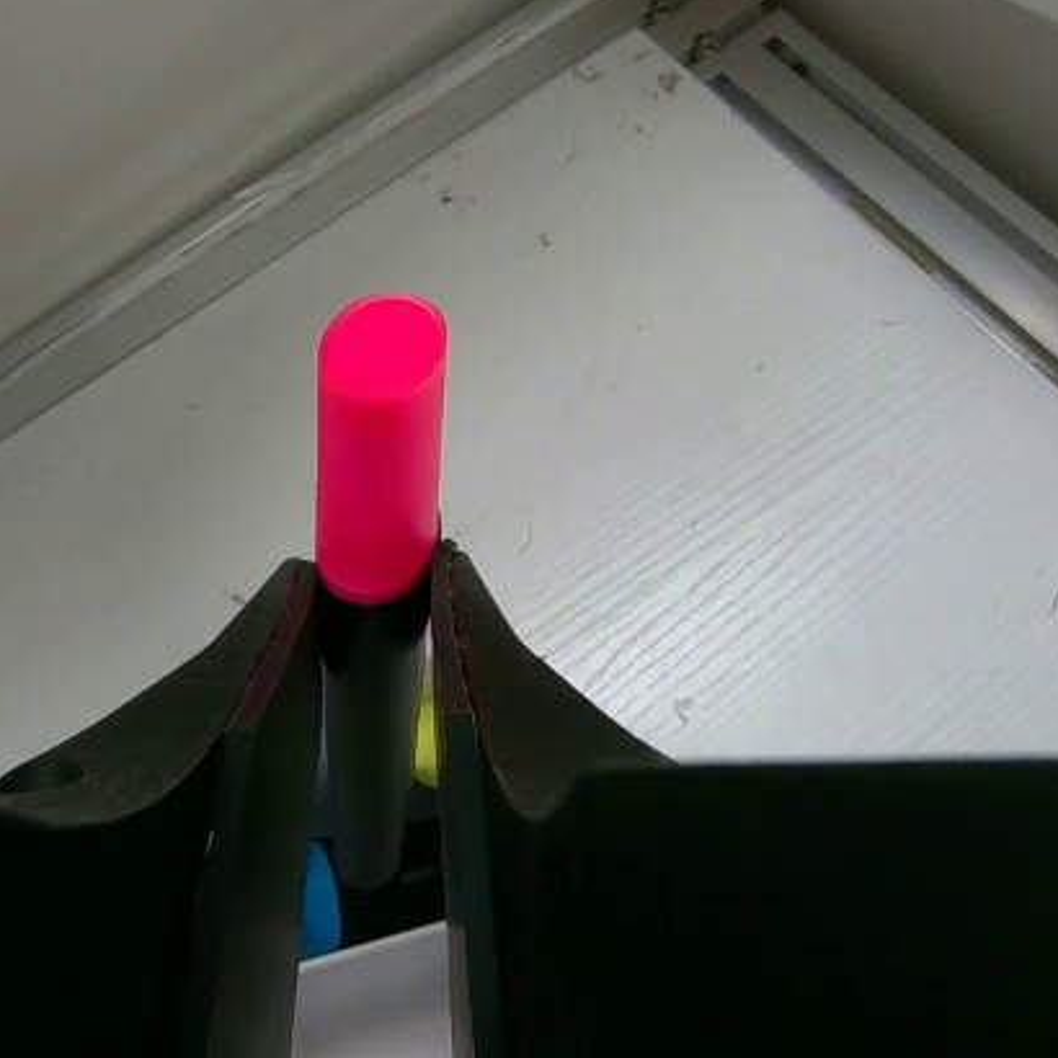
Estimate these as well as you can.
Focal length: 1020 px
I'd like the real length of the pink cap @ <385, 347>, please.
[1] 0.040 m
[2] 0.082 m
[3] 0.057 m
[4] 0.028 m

1

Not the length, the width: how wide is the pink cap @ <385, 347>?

0.015 m.

